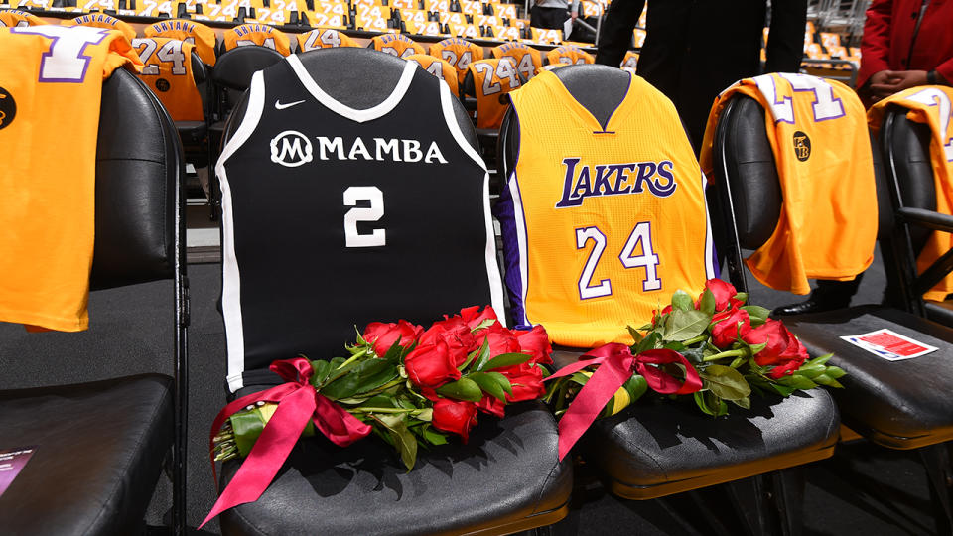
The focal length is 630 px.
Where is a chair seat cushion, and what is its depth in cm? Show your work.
Pixel: (708, 443)
Edges: (585, 457), (839, 425)
Span in pixels = √((839 − 585)² + (457 − 425)²) = 256 px
Real span ≈ 39.0 cm
Distance from the camera = focal length × real span / span in pixels = 630 × 39.0 / 256 = 96.0 cm
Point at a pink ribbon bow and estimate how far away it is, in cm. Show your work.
Pixel: (282, 431)
Edges: (199, 526), (318, 393)
Span in pixels = √((318 − 199)² + (526 − 393)²) = 178 px
Real span ≈ 23.0 cm
Distance from the camera = focal length × real span / span in pixels = 630 × 23.0 / 178 = 81.4 cm
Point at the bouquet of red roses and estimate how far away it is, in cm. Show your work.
Pixel: (385, 393)
Edges: (212, 447), (546, 342)
Span in pixels = √((546 − 212)² + (447 − 342)²) = 350 px
Real span ≈ 47.4 cm
Distance from the camera = focal length × real span / span in pixels = 630 × 47.4 / 350 = 85.3 cm
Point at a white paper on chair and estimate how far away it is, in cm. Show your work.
Pixel: (889, 344)
Edges: (841, 337), (938, 348)
Span in pixels = √((938 − 841)² + (348 − 337)²) = 98 px
Real span ≈ 20.0 cm
Distance from the camera = focal length × real span / span in pixels = 630 × 20.0 / 98 = 128.6 cm
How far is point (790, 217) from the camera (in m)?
1.42
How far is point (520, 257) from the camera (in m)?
1.27
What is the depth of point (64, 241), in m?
1.03
